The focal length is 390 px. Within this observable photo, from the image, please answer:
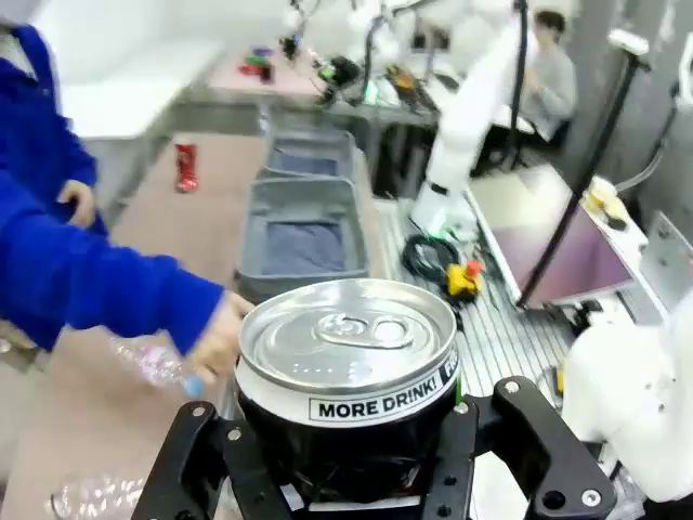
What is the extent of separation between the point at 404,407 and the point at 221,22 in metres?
3.538

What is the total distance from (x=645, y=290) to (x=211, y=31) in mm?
3456

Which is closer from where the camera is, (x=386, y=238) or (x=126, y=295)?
(x=126, y=295)

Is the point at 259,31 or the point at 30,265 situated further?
the point at 259,31

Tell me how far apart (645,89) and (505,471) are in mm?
2925

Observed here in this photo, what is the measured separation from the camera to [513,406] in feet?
0.323

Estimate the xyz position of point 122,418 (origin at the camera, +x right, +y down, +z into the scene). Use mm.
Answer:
(-319, 217, 466)

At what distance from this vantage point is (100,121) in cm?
113.7

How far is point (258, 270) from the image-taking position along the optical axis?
723 millimetres

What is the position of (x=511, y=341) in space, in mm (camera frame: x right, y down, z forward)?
(393, 180, 870)

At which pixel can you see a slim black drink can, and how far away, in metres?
[348,335], 0.106 metres

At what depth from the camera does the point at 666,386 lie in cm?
31.4

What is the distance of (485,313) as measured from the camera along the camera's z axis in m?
0.930

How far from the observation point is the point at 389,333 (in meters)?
0.107

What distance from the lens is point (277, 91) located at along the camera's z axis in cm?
178.3

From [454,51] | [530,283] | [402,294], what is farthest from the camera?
[454,51]

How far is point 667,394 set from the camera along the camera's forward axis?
309 mm

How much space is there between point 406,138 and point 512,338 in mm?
1919
